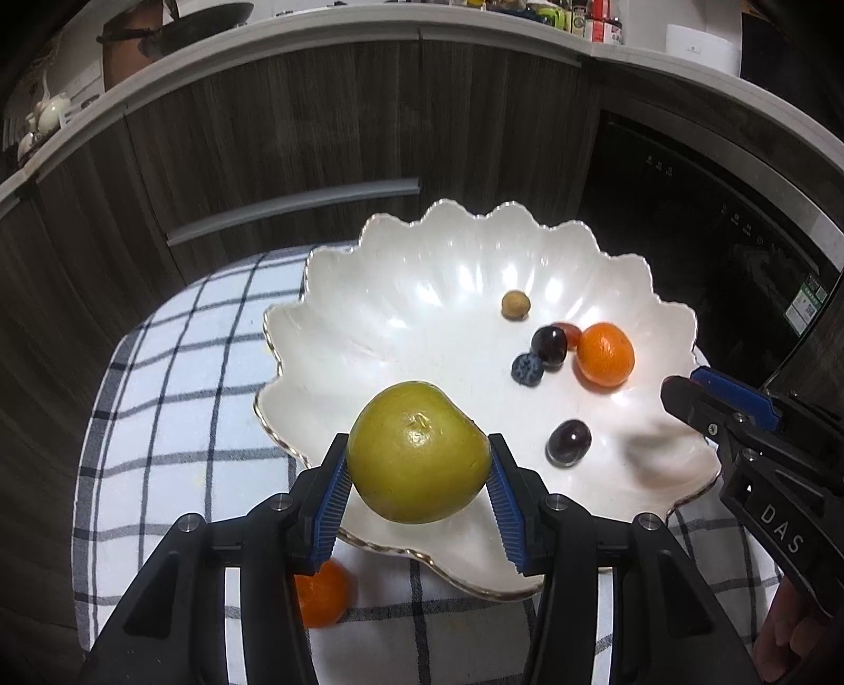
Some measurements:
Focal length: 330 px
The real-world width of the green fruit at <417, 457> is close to 0.043 m.
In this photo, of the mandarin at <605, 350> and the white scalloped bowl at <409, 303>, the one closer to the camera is the mandarin.
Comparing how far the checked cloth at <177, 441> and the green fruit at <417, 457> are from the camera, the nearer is the green fruit.
